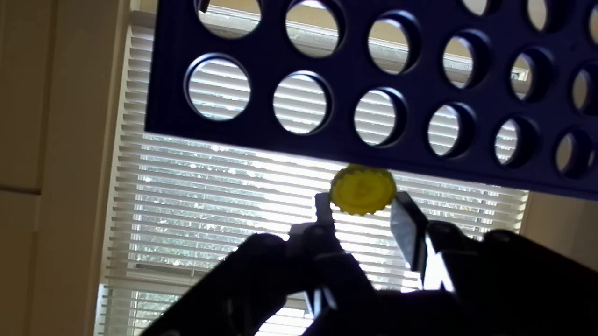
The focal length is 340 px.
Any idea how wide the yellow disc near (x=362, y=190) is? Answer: Approximately 3.1 centimeters
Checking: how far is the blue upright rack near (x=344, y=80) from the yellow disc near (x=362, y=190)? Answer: Approximately 5.2 centimeters
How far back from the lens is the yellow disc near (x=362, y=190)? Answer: Approximately 16.2 centimeters
